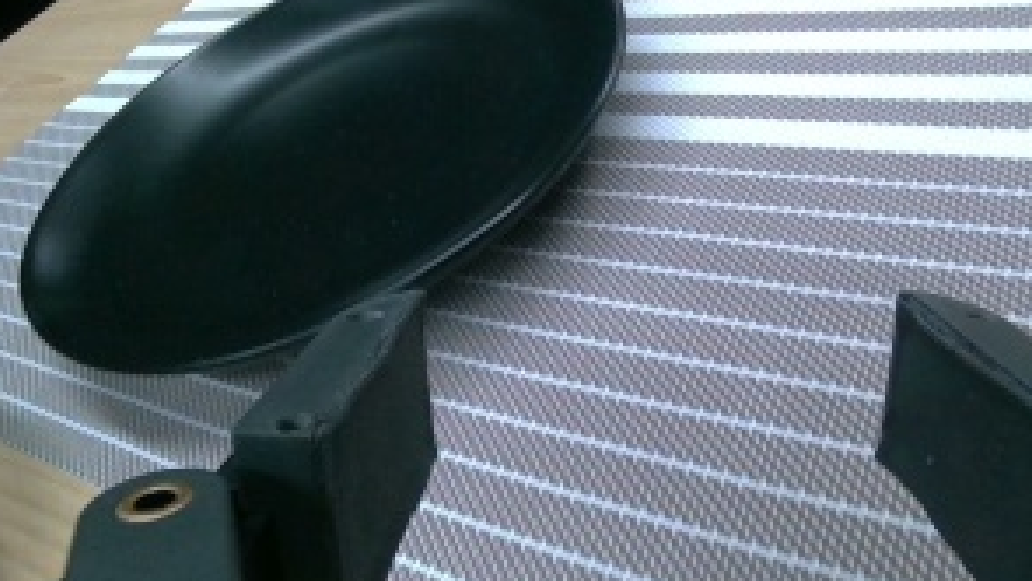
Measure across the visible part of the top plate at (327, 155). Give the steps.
Real size ≈ 20.4 cm
Edge pixels: (25, 308), (620, 10)
Apparent size = √((620 − 25)² + (308 − 10)²) = 665 px
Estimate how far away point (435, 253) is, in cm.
19.0
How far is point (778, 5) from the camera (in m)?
0.262
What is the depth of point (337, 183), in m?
0.259
